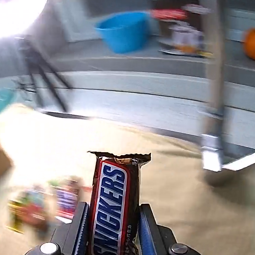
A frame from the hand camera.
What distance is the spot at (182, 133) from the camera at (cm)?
35.2
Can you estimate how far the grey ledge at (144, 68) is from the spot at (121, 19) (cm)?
14.7
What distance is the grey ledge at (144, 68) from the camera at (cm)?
41.6
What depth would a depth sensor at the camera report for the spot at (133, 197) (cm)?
11.0
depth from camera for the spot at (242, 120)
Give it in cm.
34.1
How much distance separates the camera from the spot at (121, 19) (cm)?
45.0
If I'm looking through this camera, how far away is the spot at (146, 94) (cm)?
45.1
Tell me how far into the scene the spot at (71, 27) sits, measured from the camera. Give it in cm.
54.9
